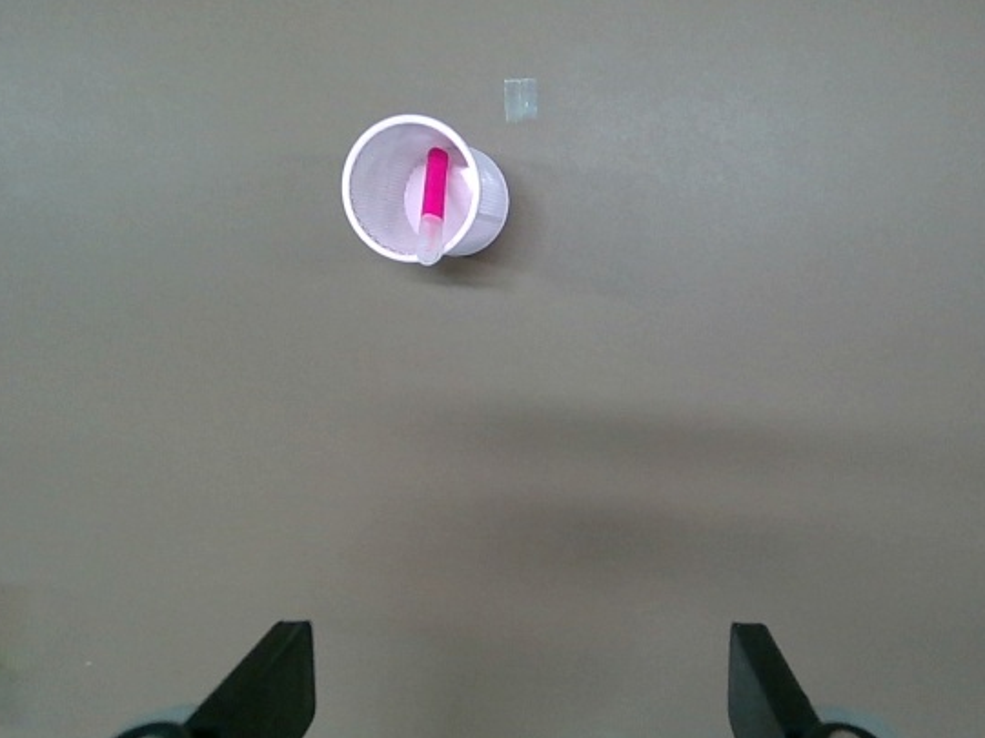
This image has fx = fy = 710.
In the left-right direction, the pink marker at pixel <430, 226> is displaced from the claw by 7.7 centimetres to the left.
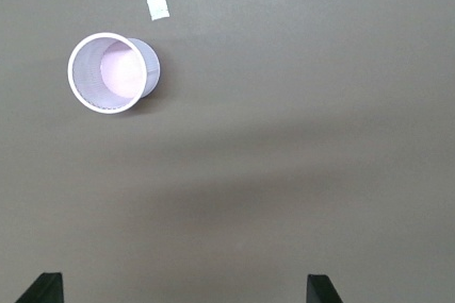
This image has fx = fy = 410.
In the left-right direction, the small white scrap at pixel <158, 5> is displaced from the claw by 6.1 centimetres to the left.
